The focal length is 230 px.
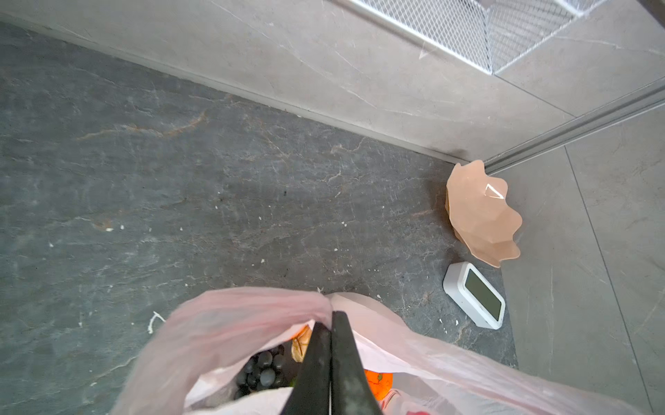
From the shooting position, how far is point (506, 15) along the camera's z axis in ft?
0.96

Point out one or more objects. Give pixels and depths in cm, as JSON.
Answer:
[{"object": "fake fruits", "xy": [264, 370], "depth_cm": 31.2}]

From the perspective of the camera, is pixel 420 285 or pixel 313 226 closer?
pixel 313 226

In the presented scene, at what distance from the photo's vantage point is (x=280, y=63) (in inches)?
17.04

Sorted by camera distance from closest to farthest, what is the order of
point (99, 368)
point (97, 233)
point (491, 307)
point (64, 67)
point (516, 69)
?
1. point (99, 368)
2. point (97, 233)
3. point (64, 67)
4. point (516, 69)
5. point (491, 307)

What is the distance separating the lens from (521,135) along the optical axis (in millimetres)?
607

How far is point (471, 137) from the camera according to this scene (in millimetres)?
620

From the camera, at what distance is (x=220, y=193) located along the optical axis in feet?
1.31

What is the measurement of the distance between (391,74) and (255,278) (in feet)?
1.40

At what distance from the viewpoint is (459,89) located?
0.47 meters

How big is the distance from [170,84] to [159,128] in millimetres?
86

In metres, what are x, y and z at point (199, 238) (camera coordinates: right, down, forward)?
(-0.210, 0.060, 0.369)

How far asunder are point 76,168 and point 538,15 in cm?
61.7

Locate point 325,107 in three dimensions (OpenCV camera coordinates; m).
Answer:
(-0.016, -0.191, 0.529)

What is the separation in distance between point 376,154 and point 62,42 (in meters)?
0.59

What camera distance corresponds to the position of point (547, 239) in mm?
591

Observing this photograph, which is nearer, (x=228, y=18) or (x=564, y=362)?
(x=228, y=18)

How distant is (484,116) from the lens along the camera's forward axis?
0.55m
